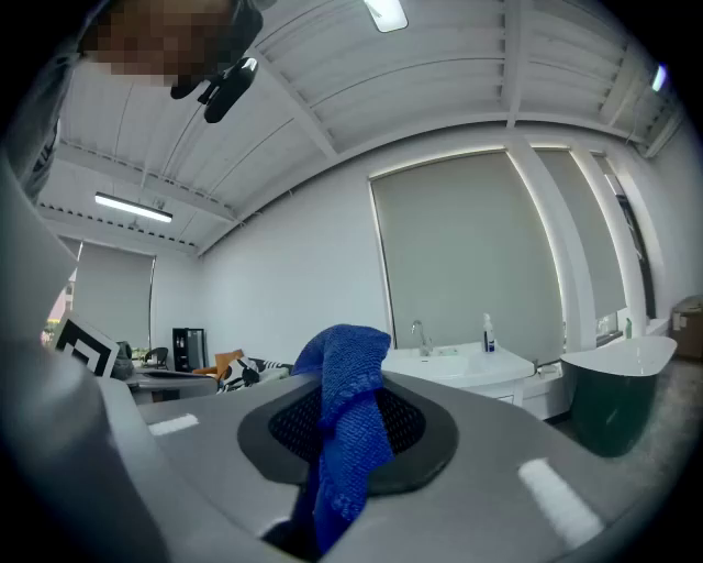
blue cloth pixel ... 348,423
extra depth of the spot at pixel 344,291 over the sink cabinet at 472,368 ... 79 cm
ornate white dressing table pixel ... not in the image
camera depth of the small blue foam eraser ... not in view
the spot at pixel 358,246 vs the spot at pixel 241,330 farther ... the spot at pixel 241,330
